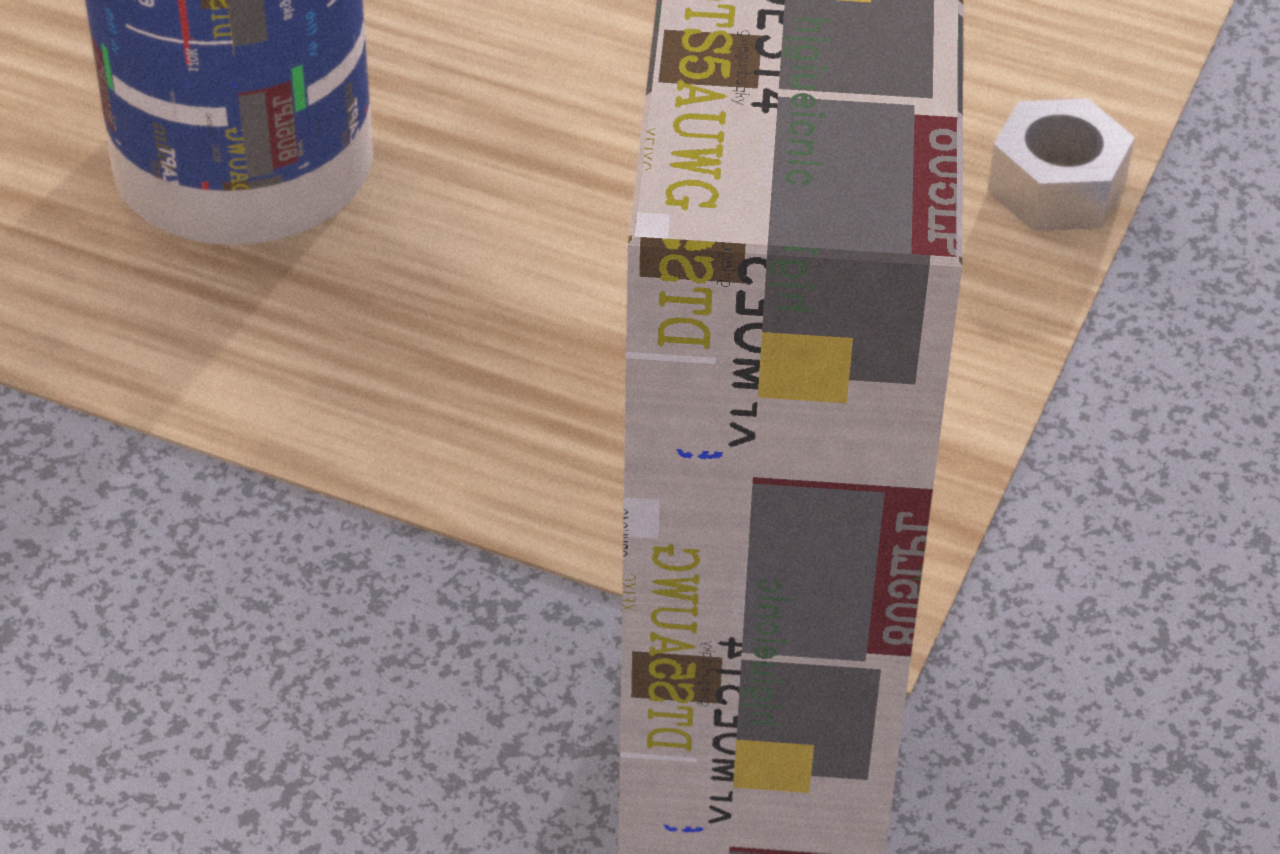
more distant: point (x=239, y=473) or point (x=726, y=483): point (x=239, y=473)
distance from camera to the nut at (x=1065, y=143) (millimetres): 615
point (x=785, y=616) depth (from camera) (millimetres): 396
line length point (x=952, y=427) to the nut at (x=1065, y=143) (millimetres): 82
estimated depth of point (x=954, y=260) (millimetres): 346
